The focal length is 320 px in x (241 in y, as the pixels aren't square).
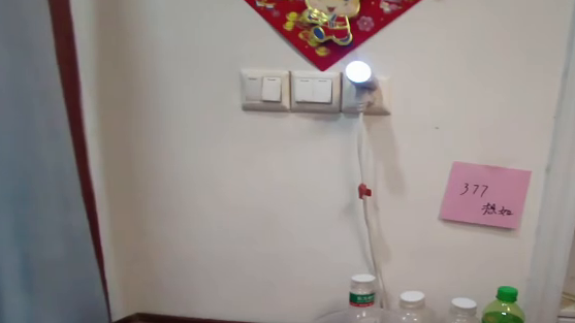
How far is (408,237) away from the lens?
1.774ft

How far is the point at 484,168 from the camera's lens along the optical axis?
491mm

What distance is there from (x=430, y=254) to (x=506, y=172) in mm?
237

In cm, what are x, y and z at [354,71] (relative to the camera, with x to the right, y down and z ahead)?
(9.9, -17.0, 51.7)

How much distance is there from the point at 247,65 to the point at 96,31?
0.28 m

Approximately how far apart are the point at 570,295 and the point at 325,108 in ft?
2.22

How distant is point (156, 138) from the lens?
75.6 cm

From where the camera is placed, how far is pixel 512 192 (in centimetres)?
46.9

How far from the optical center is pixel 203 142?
0.71 m

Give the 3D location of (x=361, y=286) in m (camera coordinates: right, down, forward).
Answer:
(0.101, 0.251, 0.469)

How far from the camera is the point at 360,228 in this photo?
0.57m

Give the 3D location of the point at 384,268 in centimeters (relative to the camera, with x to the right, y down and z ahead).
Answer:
(16.3, 25.5, 55.3)

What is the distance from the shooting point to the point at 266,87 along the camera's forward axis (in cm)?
65.3

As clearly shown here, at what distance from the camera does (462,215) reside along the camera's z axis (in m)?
0.50

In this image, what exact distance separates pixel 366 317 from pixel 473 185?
0.34 metres

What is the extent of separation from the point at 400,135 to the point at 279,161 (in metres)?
0.22

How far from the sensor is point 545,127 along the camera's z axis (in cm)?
46.0
